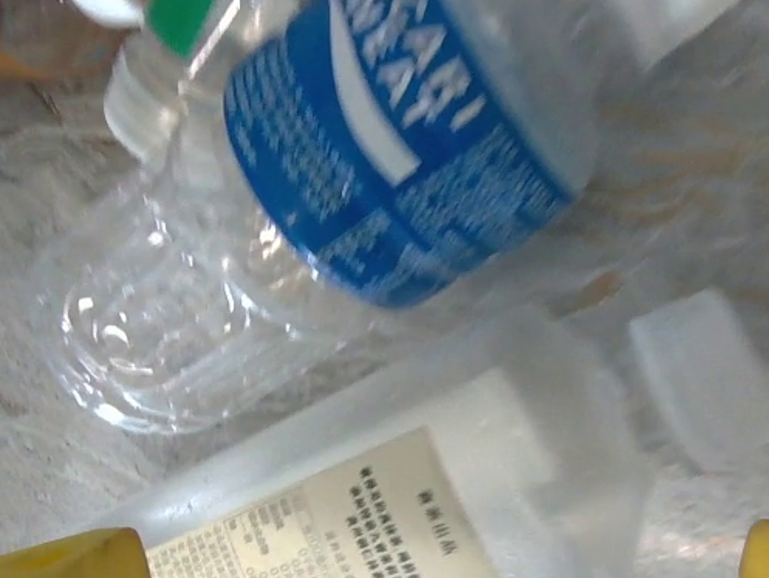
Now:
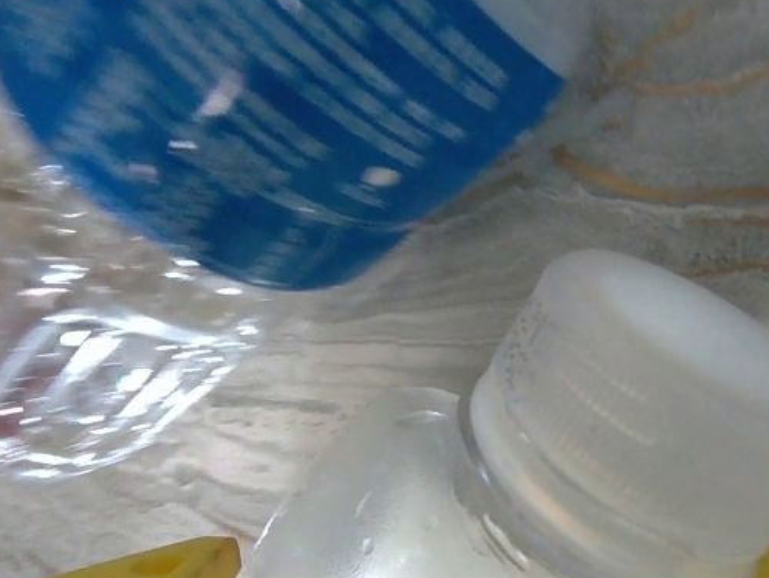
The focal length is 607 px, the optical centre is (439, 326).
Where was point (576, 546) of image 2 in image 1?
moved
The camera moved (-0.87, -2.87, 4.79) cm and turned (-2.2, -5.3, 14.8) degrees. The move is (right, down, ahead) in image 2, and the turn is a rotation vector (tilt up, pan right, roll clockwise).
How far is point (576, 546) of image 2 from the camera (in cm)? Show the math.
In image 1: it moved, so can't triangulate
Estimated depth: about 6.6 cm
